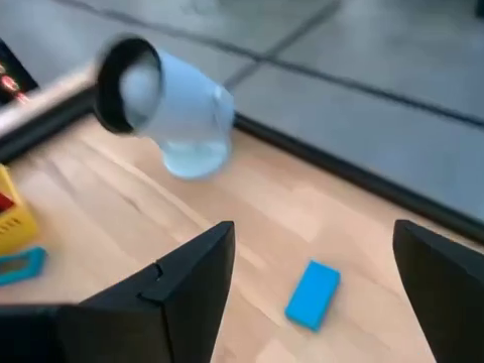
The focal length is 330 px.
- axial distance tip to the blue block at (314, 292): 17.1 centimetres
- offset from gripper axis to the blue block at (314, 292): 1.6 centimetres to the right / 16.4 centimetres down
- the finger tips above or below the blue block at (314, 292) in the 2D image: above
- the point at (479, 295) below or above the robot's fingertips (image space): below
